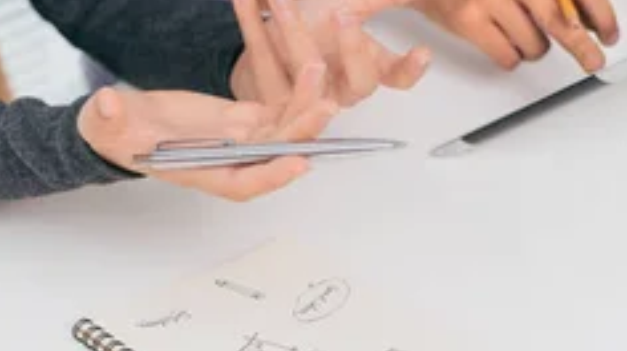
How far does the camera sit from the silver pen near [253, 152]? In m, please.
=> 1.323m
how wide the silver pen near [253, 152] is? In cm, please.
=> 0.8cm
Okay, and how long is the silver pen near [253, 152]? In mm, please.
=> 120mm
